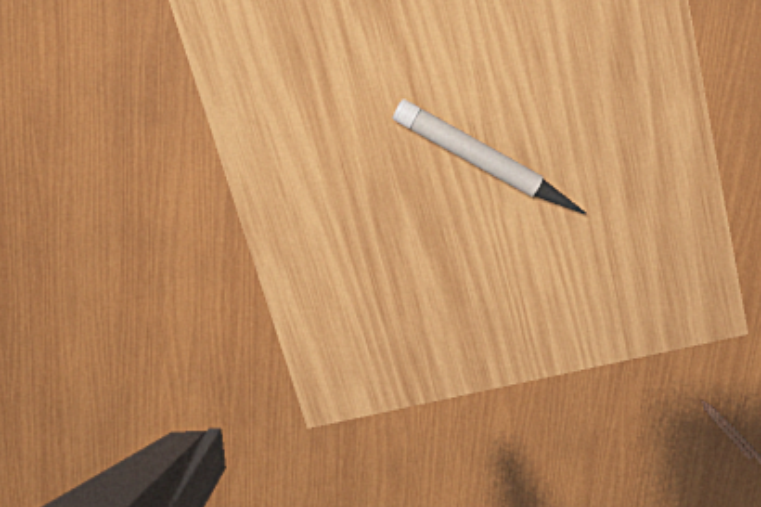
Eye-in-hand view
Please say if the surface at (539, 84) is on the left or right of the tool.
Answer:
right
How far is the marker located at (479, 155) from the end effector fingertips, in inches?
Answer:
roughly 11.4 inches
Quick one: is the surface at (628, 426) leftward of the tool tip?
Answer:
no
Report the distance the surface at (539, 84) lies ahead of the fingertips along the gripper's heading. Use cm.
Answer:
roughly 30.0 centimeters
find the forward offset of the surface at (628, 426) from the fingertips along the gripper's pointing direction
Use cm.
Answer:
roughly 29.7 centimeters
